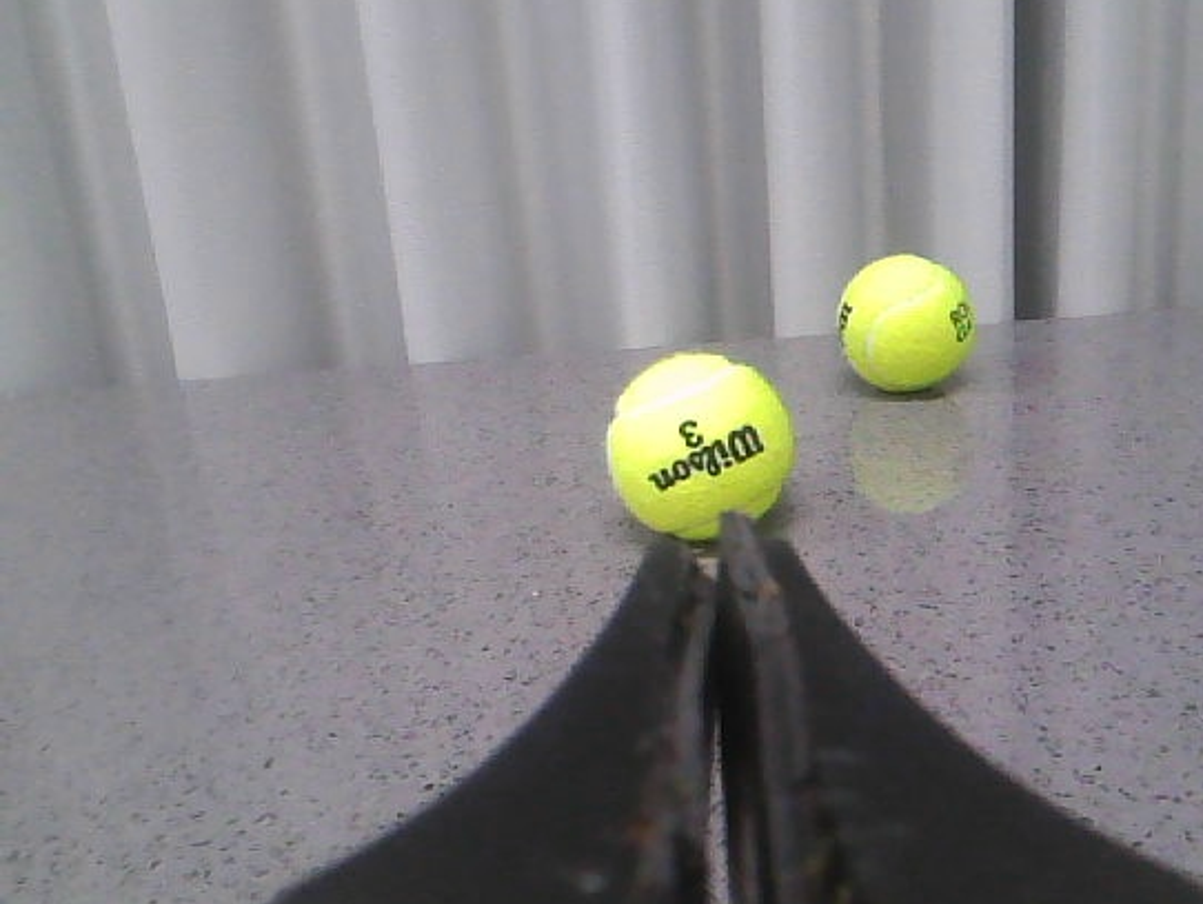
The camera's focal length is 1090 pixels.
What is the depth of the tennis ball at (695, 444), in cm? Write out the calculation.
True size ≈ 6.7 cm
Edges: (614, 483), (782, 403)
Size in pixels = √((782 - 614)² + (483 - 403)²) = 186 px
Depth = focal length × true size / size in pixels = 1090 × 6.7 / 186 = 39.3 cm
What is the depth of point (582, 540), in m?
0.411
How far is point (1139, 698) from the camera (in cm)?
29.0
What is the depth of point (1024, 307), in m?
0.697
